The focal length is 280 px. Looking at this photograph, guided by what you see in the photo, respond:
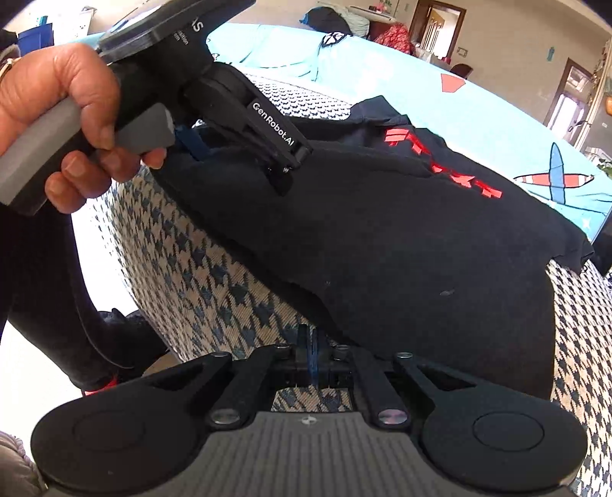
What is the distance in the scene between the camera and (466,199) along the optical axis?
1.042ft

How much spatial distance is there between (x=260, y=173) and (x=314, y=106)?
343 millimetres

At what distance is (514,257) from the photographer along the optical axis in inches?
9.56

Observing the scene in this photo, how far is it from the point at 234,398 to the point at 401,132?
435 mm

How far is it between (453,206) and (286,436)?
0.315 meters

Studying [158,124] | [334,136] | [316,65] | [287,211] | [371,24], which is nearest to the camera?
[158,124]

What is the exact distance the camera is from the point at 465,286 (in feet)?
0.668

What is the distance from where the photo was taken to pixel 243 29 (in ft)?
2.280

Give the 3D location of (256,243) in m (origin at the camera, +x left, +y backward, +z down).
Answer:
(0.038, -0.209, -0.016)

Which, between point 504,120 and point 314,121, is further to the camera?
point 504,120

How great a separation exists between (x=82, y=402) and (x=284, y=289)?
14.9cm

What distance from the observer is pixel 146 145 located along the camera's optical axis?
0.503 ft

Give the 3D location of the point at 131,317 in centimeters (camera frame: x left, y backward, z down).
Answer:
(28.2, -38.9, 8.4)

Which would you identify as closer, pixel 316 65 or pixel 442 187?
pixel 442 187

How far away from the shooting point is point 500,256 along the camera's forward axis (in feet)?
0.784

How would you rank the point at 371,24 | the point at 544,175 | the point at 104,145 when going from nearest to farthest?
1. the point at 104,145
2. the point at 544,175
3. the point at 371,24

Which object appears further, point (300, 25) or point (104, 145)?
point (300, 25)

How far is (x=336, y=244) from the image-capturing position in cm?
21.8

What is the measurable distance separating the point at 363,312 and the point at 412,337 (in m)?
0.037

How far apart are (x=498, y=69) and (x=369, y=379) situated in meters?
4.792

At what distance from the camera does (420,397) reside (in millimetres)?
65

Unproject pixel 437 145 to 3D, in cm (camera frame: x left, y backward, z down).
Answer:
(-20.8, -39.5, -19.3)

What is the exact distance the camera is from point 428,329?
0.575ft
